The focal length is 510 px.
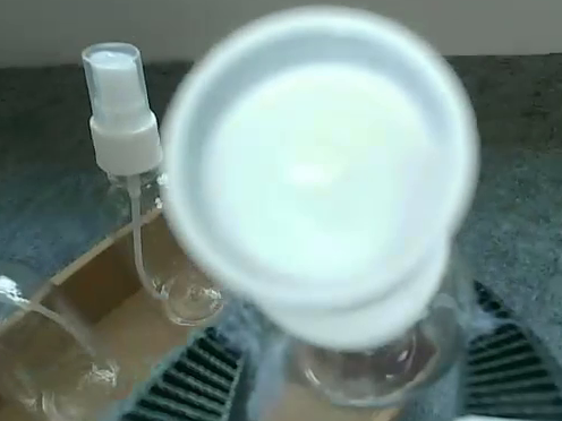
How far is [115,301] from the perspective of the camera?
26.7cm

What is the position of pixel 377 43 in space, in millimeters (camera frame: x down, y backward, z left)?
(-28, -87, -17)

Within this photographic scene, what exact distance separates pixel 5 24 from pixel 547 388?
1.469ft

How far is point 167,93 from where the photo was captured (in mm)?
388

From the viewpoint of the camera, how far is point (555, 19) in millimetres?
350

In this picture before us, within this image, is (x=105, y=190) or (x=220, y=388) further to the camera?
(x=105, y=190)

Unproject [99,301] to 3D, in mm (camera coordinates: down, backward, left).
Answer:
(45, -259, 90)

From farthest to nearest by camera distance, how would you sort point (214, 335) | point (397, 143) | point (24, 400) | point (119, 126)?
point (24, 400) → point (119, 126) → point (214, 335) → point (397, 143)

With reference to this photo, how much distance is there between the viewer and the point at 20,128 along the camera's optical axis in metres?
0.381

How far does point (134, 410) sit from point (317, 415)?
0.155 meters

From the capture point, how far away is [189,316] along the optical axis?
0.862 ft

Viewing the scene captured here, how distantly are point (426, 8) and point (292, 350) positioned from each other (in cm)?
32.1

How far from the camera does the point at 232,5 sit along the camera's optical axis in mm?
373

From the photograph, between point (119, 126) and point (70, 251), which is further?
point (70, 251)

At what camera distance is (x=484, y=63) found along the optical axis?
36.9cm

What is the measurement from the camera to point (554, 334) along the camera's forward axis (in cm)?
23.6

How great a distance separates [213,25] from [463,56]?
7.44 inches

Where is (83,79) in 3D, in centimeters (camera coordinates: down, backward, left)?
(-10.2, -41.1, 15.3)

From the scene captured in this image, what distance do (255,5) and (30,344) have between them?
26.6 cm

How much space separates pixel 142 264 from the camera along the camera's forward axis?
24.2 centimetres

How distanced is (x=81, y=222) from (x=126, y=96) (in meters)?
0.170

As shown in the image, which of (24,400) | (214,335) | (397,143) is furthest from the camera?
(24,400)

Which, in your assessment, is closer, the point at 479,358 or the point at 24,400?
the point at 479,358
